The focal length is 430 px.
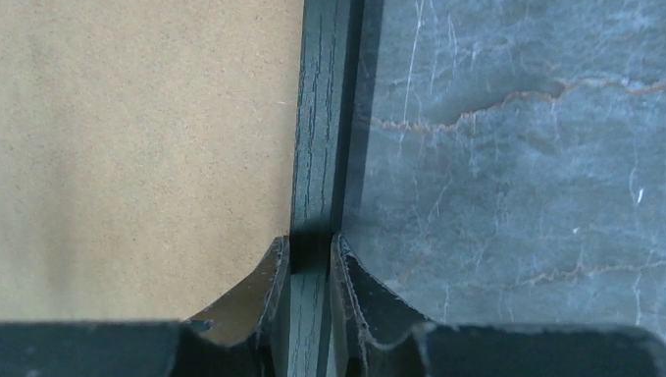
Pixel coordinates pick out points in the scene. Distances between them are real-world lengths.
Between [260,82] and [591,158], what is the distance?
10.7cm

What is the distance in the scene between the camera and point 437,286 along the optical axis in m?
0.152

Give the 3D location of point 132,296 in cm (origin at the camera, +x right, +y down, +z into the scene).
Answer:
(-9.0, 4.9, 18.5)

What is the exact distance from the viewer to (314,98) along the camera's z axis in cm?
14.0

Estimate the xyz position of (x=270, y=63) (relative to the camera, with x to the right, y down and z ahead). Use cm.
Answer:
(-2.1, -4.3, 14.5)

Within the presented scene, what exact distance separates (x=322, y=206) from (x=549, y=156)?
0.073 meters

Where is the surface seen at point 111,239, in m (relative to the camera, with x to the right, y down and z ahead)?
(-0.096, 0.022, 0.179)

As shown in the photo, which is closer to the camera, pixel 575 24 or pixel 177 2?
pixel 575 24

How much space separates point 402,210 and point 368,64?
50mm

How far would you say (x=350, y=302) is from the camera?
87 mm

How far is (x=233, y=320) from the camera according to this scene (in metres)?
0.076

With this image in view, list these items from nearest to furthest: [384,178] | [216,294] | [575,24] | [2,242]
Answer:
[575,24] → [384,178] → [216,294] → [2,242]

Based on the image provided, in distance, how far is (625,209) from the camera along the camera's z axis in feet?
0.424

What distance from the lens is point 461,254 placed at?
0.147m

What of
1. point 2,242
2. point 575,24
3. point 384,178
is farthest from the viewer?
point 2,242

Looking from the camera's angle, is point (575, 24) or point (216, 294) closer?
point (575, 24)

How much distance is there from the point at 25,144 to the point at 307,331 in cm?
14.5

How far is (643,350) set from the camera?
0.108 ft

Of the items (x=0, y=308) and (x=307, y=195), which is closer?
(x=307, y=195)

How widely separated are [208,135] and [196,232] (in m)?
0.040

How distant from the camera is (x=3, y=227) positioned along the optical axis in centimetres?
19.5

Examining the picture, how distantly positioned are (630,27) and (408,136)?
6.6 cm

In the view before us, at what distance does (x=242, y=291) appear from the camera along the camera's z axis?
0.093m
